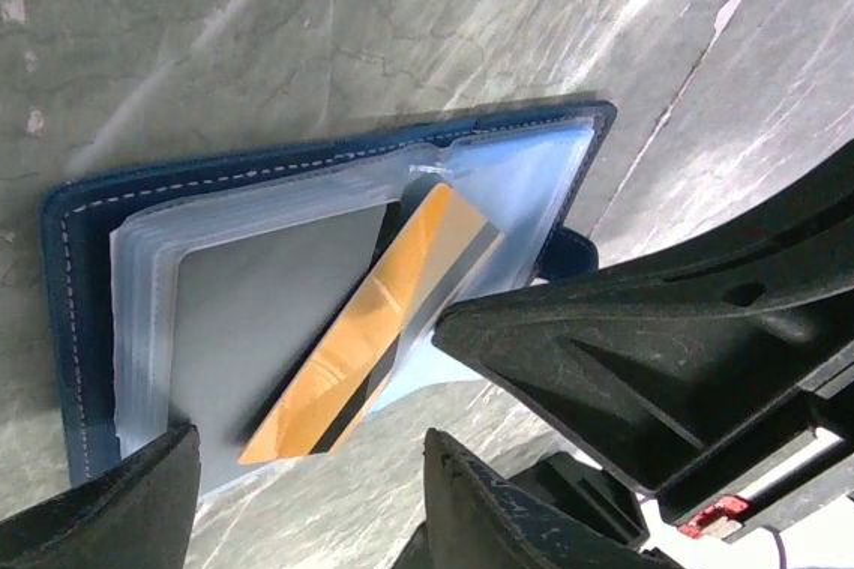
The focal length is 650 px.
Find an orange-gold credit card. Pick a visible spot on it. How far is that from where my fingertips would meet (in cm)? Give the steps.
Where the fingertips would meet: pixel (307, 440), depth ≈ 14.9 cm
Orange-gold credit card: pixel (445, 243), depth ≈ 16.6 cm
Ahead = object depth - fingertip depth = 16.6 - 14.9 = 1.7 cm
Right of the fingertips ≈ 3.4 cm
Down from the fingertips ≈ -4.8 cm
Straight-line distance = sqrt(ahead^2 + right^2 + down^2) = sqrt(1.7^2 + 3.4^2 + (-4.8)^2) = 6.1 cm
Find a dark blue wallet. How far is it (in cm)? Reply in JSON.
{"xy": [90, 203], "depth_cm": 10.7}
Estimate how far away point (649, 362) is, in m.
0.18
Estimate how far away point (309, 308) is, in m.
0.15
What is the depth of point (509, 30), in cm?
14.3
